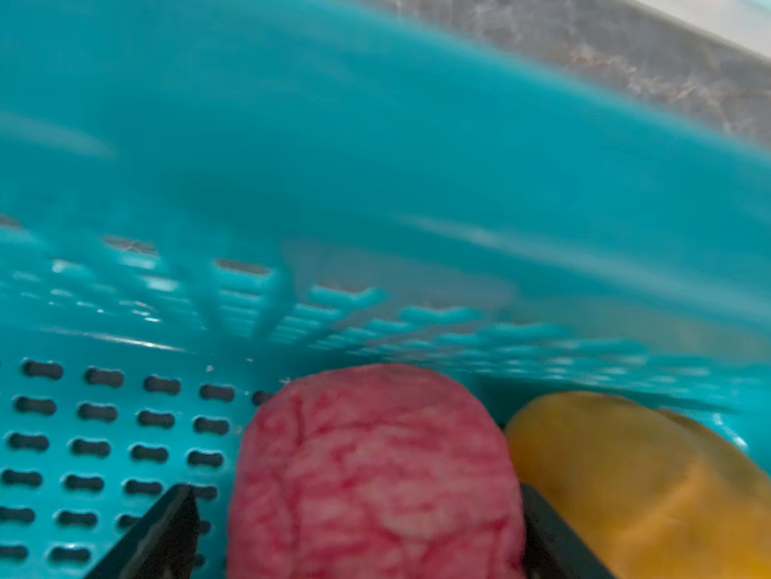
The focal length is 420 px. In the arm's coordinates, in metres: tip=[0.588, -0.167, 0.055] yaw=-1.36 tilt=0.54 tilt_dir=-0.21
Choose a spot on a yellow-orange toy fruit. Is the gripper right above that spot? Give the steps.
Yellow-orange toy fruit: pixel (669, 526)
Going straight down, the gripper lands at: (344, 514)
Offset right in the picture ≈ 0.069 m
Offset up in the picture ≈ -0.002 m
Picture right, in the arm's axes = (cos(yaw), sin(yaw)) = (cos(-1.36), sin(-1.36)) = (0.209, -0.978)
Picture up, in the arm's axes = (-sin(yaw), cos(yaw)) = (0.978, 0.209)
Move = offset right · picture right + offset up · picture up = 0.069 · (0.209, -0.978) + (-0.002) · (0.978, 0.209) = (0.012, -0.068) m
Goal = tip + move = (0.588, -0.167) + (0.012, -0.068) = (0.600, -0.235) m
Length of the move = √(0.012² + (-0.068)²) = 0.069 m
Lined up (within 0.02 m)? 0.069 ≥ 0.02, so no
